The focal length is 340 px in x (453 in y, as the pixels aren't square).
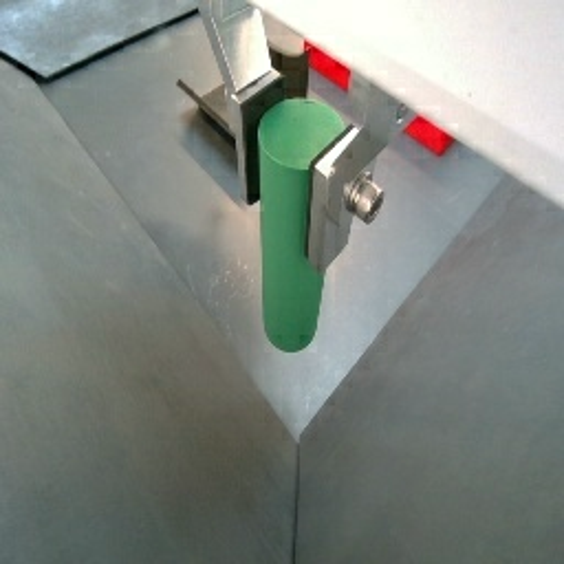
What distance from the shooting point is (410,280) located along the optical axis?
329 mm

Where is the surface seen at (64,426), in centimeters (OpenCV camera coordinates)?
(-9.6, 4.9, 15.5)

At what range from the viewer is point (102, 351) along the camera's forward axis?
19.9 centimetres

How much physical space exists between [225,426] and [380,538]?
101mm

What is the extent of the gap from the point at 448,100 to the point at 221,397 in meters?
0.20

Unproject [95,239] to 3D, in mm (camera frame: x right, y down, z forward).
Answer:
(-145, -26, 276)

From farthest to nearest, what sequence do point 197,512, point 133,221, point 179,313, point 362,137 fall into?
point 133,221, point 179,313, point 197,512, point 362,137

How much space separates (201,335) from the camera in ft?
0.88

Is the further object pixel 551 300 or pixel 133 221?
pixel 133 221

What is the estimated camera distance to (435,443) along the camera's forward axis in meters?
0.18

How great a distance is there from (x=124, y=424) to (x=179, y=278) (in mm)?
149

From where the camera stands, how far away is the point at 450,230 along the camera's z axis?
14.15 inches

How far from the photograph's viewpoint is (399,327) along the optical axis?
283 mm

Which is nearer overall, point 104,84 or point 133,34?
point 104,84

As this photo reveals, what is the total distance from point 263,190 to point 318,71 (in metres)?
0.42

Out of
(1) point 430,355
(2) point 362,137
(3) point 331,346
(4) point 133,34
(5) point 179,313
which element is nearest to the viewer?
(2) point 362,137

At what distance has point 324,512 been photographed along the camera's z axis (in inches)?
7.43

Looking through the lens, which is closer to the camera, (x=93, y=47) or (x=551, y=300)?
(x=551, y=300)

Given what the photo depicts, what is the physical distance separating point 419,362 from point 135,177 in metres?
0.33

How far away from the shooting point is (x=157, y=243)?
346mm

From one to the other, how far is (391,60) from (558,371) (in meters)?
0.17

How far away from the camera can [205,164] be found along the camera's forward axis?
0.40 metres

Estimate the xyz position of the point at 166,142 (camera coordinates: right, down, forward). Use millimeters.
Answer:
(-134, -128, 419)
